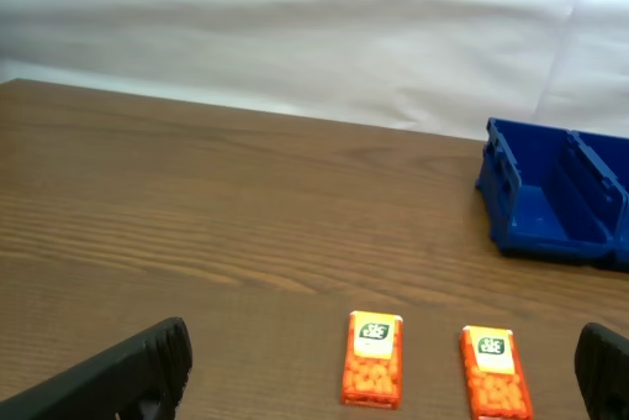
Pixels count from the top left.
<question>How far does the camera sit from the blue three-compartment tray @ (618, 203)? Answer in centimetres. Digits only.</question>
<answer>35.0</answer>
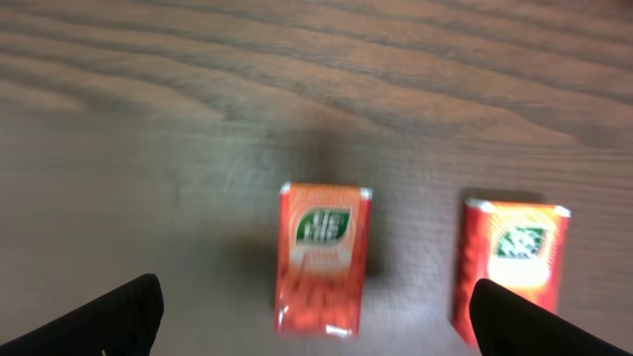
<question>How far does the camera sit from the candy box @ (323, 217)? Answer in centimetres. Digits only.</question>
<answer>12.7</answer>
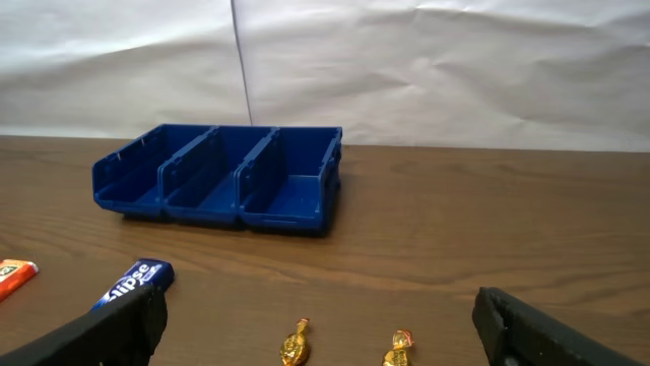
<question>How far does the camera sit from the blue three-compartment tray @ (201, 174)? Answer in centimetres. Digits only.</question>
<answer>46.2</answer>
